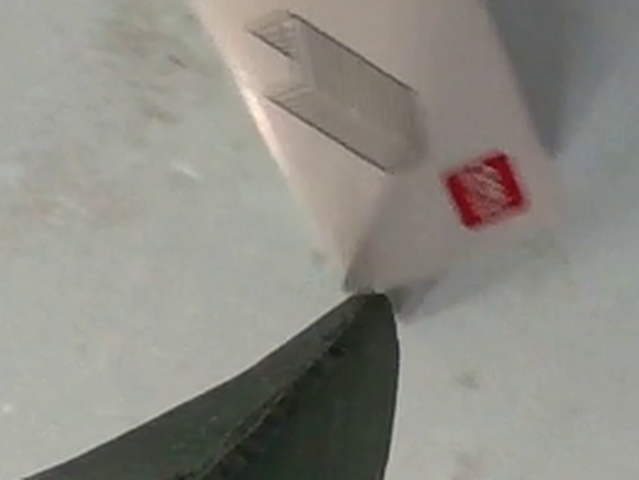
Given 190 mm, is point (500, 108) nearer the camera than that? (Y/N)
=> Y
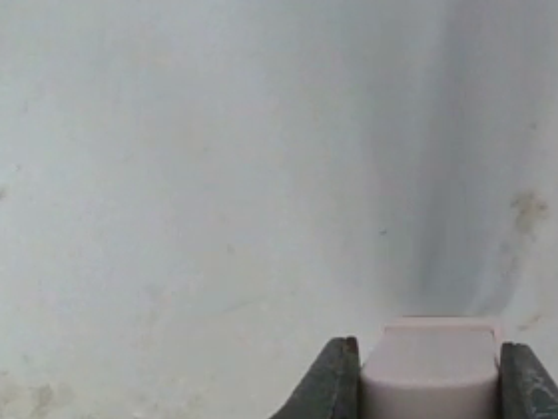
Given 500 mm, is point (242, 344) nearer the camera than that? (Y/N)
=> Y
